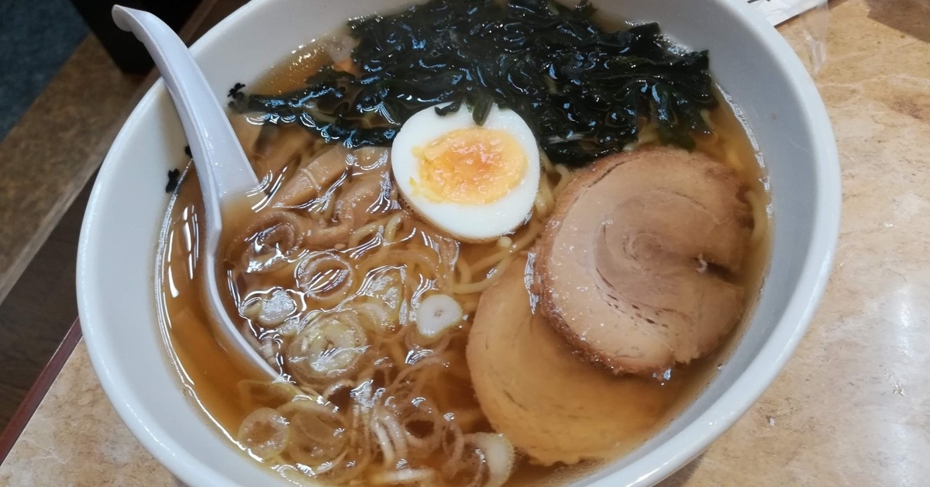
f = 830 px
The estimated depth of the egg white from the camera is two hundred sixty-eight millimetres.
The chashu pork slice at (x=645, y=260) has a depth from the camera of two hundred fifty millimetres.
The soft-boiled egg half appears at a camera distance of two hundred seventy-three millimetres.
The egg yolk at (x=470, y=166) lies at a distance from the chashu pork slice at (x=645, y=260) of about sixty-five millimetres.
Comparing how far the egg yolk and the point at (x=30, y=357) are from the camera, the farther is the point at (x=30, y=357).
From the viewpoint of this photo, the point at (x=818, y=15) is three hundred millimetres away.
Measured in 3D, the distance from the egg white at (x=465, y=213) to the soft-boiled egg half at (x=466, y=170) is fifteen millimetres.
